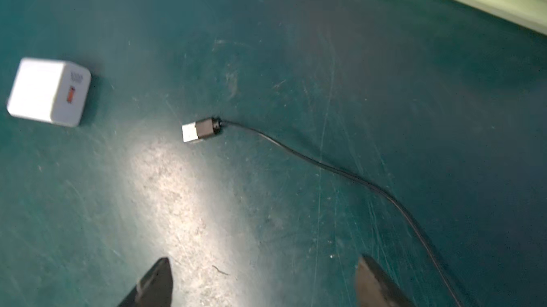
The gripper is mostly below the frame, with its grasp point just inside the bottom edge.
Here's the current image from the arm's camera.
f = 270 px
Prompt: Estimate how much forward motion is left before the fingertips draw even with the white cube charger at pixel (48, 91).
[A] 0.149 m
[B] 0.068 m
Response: [A] 0.149 m

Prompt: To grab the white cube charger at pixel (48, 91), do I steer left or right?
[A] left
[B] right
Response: [A] left

